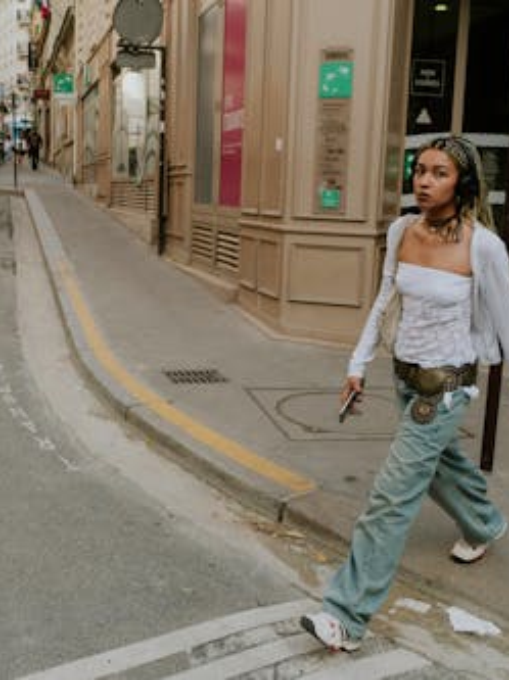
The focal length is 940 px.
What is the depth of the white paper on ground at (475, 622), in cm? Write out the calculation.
Opposite edges: (445, 611), (501, 633)
True size: about 23.6 cm
Size in pixels = sqrt((501 - 445)^2 + (633 - 611)^2) = 60 px
Depth = focal length * true size / size in pixels = 940 * 23.6 / 60 = 369.7 cm
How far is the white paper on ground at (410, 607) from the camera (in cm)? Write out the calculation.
Opposite edges: (395, 600), (430, 610)
True size: about 15.1 cm
Size in pixels = sqrt((430 - 395)^2 + (610 - 600)^2) = 36 px
Depth = focal length * true size / size in pixels = 940 * 15.1 / 36 = 394.3 cm
